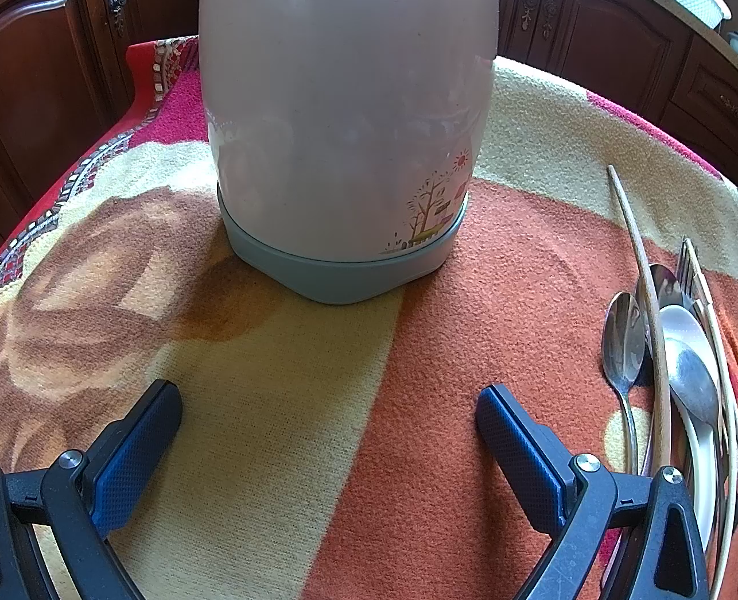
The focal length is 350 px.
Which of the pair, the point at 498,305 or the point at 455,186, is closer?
the point at 455,186

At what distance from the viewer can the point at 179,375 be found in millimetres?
108

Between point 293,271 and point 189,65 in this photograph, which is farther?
point 189,65

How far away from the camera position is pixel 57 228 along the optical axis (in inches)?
5.74

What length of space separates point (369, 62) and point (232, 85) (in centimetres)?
3.7

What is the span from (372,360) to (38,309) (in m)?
0.161

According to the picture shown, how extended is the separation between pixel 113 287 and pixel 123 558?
112 millimetres

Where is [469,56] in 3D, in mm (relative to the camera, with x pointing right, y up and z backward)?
(28, 63, -74)

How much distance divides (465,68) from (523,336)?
10.0 cm

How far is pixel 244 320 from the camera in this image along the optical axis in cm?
12.3

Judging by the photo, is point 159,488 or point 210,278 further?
point 210,278

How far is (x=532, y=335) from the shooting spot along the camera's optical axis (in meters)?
0.134

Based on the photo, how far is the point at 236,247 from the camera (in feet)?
0.430

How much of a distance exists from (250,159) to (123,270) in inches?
3.54

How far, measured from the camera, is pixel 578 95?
0.180m

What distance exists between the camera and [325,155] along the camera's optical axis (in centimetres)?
8.6

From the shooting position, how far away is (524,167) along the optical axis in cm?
18.3

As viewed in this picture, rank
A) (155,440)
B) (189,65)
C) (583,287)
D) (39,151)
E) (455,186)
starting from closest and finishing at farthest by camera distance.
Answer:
(155,440)
(455,186)
(583,287)
(189,65)
(39,151)

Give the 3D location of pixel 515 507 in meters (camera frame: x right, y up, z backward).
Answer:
(0.050, -0.068, -0.096)

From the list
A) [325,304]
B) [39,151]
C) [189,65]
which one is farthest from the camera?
[39,151]

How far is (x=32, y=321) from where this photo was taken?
111 millimetres

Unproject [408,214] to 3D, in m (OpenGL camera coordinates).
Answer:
(0.012, 0.026, -0.106)
